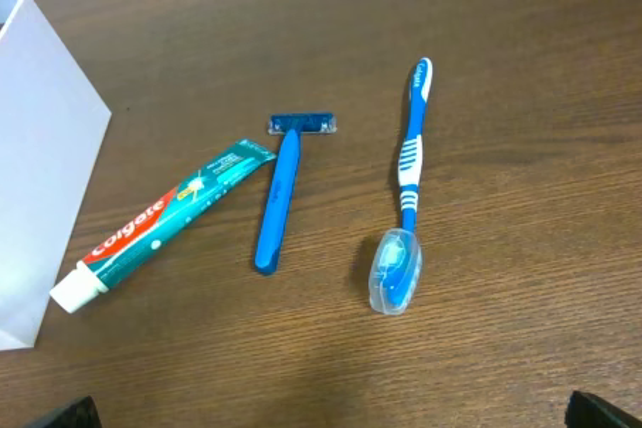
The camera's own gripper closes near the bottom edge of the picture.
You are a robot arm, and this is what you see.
Operator: how far sideways is the toothpaste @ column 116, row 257 from the tool tip
In mm, please. A rough figure will do. Reply in plain English.
Robot: With respect to the gripper tips, the lateral displacement of the toothpaste is 110 mm left.
Operator: Say how far the tool tip is from the blue-and-white toothbrush @ column 393, row 271. In mm, please. A rough figure will do. Reply in plain English.
Robot: The distance separating the blue-and-white toothbrush @ column 393, row 271 from the fingertips is 119 mm.
Operator: gripper pushed 400 mm where it points... still short of the blue plastic razor @ column 289, row 125?
Robot: no
Operator: In this wrist-cam shot, is the blue plastic razor @ column 289, row 125 on the left or the right side of the fingers? Reply in plain English.
Robot: To grasp the blue plastic razor @ column 289, row 125, the jaws have to slide left.
Operator: In the wrist image, what vertical offset does the blue plastic razor @ column 289, row 125 have from the end effector's pointing axis (mm)? A rough figure will do. Reply in plain English.
Robot: In the wrist view, the vertical jog that puts the tool tip in line with the blue plastic razor @ column 289, row 125 is 23 mm up.
